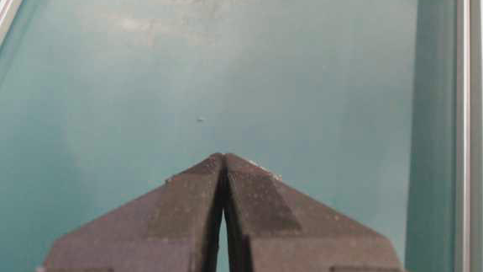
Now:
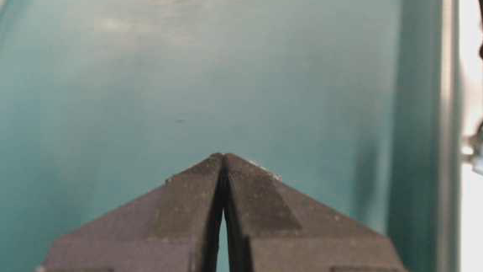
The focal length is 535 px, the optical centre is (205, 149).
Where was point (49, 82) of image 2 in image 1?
[67, 82]
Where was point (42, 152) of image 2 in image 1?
[60, 151]
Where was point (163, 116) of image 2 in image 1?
[182, 117]
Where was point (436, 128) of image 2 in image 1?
[455, 131]
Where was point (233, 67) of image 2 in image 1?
[251, 68]
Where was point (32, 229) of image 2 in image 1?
[50, 229]
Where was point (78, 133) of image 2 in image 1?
[96, 133]
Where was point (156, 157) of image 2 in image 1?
[175, 158]
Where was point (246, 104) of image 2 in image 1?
[265, 105]
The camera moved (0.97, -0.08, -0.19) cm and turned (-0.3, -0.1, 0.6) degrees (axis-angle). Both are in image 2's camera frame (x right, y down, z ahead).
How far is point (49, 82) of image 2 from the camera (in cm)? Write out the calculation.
Match in image 1: (67, 82)
Lens distortion: small
With the camera's turn undone = (67, 82) rotated by (0.3, 0.1, -0.6) degrees = (67, 81)
Shift in x = 67 − 49 = 18 px
Pixels from centre = 67 − 205 = -138 px
Depth = (focal length × move right − pixels from centre × move ahead) / shift = (535 × 0.97 − (-138) × (-0.19)) / 18 = (518.95 − 26.22) / 18 = 492.73 / 18 = 27.4 cm
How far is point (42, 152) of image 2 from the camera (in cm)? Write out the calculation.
Match in image 1: (60, 151)
Lens distortion: small
With the camera's turn undone = (60, 151) rotated by (0.3, 0.1, -0.6) degrees = (61, 150)
Shift in x = 61 − 42 = 19 px
Pixels from centre = 61 − 205 = -144 px
Depth = (focal length × move right − pixels from centre × move ahead) / shift = (535 × 0.97 − (-144) × (-0.19)) / 19 = (518.95 − 27.36) / 19 = 491.59 / 19 = 25.9 cm
